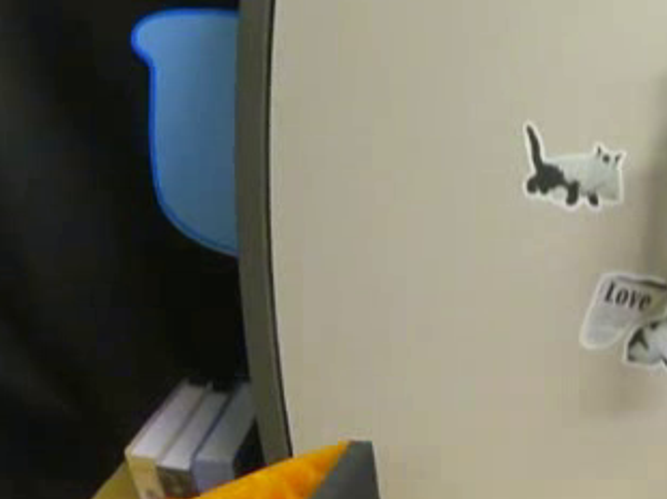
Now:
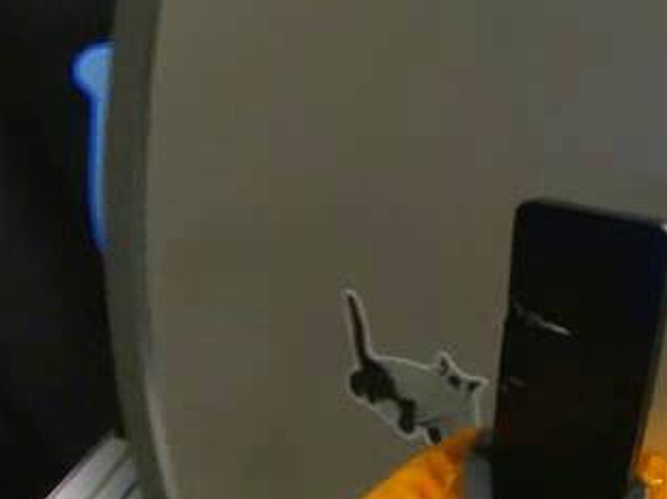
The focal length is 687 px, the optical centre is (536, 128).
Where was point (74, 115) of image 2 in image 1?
[135, 86]
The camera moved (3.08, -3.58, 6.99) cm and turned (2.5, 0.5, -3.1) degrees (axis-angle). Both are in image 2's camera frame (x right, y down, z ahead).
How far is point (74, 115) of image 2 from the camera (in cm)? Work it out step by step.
Same point in image 1: (135, 86)
Lens distortion: too large to triangulate
Estimated depth ~ 57.4 cm
